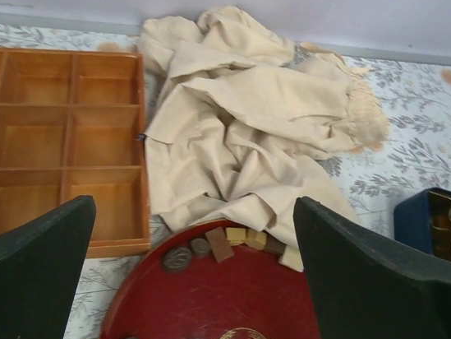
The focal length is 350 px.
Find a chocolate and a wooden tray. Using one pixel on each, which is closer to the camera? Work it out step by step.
Chocolate: pixel (177, 258), depth ≈ 38.6 cm
Wooden tray: pixel (85, 150), depth ≈ 44.0 cm
Compare the depths: 38.6 < 44.0
Answer: chocolate
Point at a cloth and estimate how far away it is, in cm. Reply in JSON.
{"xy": [255, 117], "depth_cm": 43.7}
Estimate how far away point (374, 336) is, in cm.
8.4
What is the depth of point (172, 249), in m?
0.392
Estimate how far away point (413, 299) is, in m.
0.068
